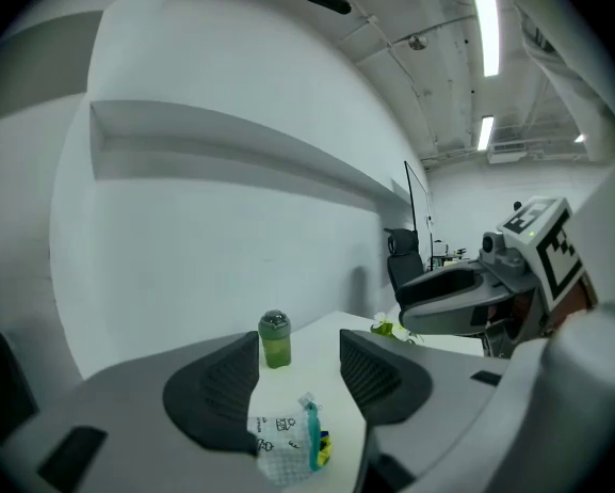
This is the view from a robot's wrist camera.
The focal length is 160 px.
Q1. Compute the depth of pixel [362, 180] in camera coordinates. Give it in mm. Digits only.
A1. 964

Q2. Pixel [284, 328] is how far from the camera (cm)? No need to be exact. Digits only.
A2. 37

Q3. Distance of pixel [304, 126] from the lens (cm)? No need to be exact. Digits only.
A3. 55

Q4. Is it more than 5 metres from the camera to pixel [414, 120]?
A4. No

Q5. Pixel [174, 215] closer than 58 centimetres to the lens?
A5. Yes

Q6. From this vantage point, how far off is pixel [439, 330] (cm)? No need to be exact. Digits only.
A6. 11

